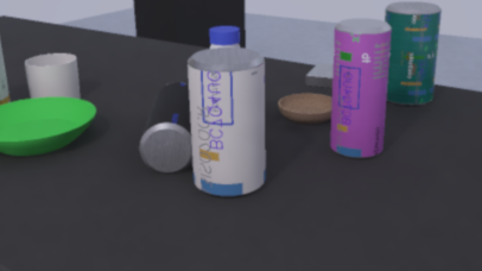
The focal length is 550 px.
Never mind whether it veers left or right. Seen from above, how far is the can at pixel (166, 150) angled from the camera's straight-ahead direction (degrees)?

1°

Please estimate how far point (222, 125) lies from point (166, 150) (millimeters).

85 mm

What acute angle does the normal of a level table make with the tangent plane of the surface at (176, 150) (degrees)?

0°

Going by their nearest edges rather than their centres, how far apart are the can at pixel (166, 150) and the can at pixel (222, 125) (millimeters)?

5 mm

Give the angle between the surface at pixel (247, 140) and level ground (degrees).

90°

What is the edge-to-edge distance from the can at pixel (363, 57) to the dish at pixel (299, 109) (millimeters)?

43 mm

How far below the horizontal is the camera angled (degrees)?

23°

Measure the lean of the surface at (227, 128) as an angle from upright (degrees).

0°

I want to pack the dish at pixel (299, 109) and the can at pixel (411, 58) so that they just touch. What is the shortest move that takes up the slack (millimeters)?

76 mm

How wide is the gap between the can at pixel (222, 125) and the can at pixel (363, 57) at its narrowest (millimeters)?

87 mm

